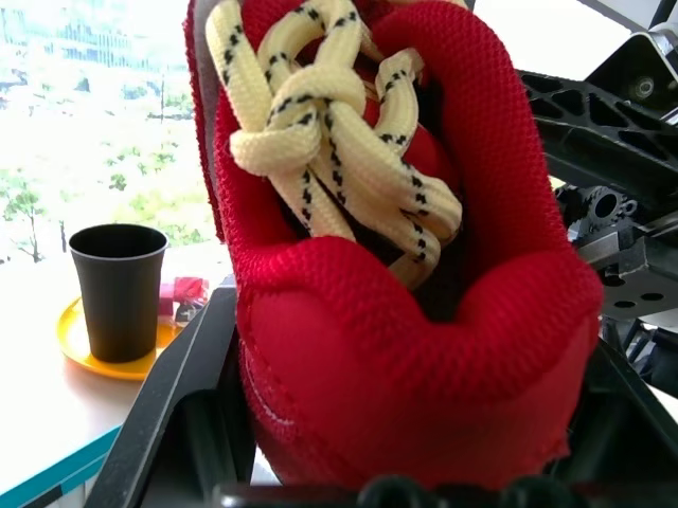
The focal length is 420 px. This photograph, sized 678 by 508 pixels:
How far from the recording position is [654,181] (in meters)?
0.103

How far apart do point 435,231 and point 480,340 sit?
0.059ft

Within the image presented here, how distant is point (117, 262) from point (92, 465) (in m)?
0.164

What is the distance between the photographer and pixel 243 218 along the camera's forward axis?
2.44 inches

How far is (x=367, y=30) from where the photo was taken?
68mm

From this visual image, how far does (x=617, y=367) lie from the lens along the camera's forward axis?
2.65 inches

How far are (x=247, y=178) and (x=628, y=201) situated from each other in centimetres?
10.2

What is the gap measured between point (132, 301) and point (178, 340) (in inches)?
13.90

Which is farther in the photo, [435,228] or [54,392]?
[54,392]

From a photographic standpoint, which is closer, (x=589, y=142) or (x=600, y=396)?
(x=600, y=396)

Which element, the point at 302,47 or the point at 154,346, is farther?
the point at 154,346

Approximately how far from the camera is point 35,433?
1.061 feet

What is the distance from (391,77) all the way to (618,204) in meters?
0.086

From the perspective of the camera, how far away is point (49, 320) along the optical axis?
446 millimetres

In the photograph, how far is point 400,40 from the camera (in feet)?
0.217

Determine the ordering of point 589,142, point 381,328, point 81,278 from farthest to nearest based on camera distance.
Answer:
point 81,278 > point 589,142 > point 381,328

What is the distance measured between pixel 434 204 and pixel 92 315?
401 millimetres

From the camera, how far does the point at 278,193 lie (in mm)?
63

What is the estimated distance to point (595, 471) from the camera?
65 millimetres

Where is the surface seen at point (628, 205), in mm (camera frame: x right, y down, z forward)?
(78, -13, 110)

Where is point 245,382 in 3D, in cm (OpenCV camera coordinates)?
(-1.4, 2.0, 6.4)

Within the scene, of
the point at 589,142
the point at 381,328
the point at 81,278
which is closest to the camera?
the point at 381,328

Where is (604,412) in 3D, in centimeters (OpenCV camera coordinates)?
(4.2, 2.5, 6.4)
